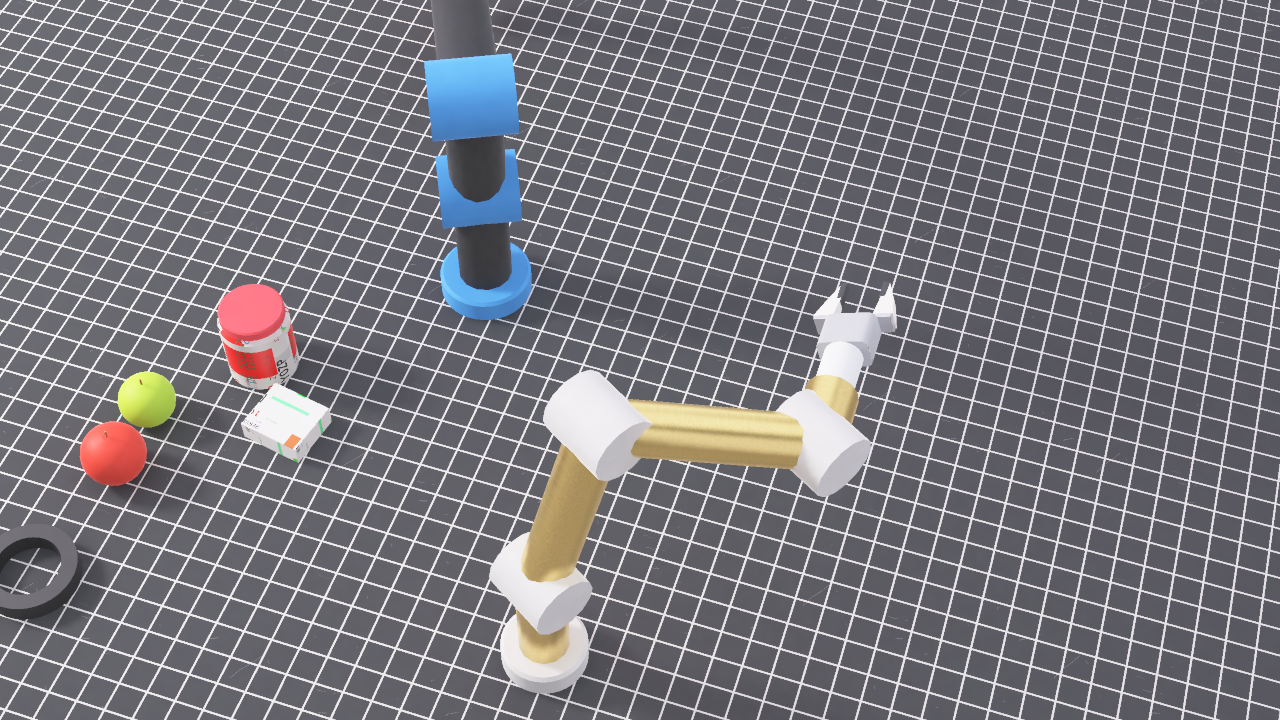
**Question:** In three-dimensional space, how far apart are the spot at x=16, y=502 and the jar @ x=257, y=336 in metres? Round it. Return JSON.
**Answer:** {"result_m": 0.3}

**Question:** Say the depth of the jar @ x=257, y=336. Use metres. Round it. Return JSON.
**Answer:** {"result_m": 2.1}

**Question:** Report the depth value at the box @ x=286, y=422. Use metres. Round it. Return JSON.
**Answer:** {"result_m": 2.2}

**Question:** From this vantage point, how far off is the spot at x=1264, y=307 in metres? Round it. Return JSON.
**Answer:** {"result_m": 2.3}

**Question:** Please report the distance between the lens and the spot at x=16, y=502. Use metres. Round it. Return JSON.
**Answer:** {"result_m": 2.1}

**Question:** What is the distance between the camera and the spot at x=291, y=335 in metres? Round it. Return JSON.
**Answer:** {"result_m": 2.2}

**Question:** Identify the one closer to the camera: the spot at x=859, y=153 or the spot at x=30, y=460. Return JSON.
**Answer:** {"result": "spot at x=30, y=460"}

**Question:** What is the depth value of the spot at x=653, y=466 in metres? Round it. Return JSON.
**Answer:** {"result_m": 2.2}

